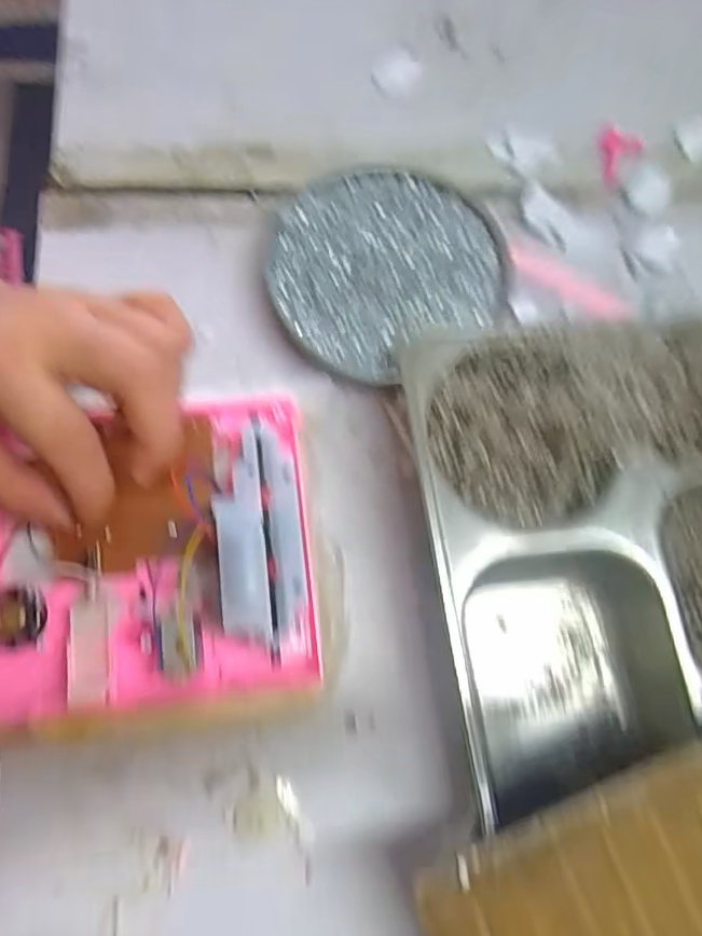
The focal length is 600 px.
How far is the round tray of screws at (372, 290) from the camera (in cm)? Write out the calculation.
Opposite edges: (262, 273), (511, 273)
Real size ≈ 14.2 cm
Size in pixels = 511 - 262 = 249 px
Depth = focal length · real size / size in pixels = 600 · 14.2 / 249 = 34.2 cm
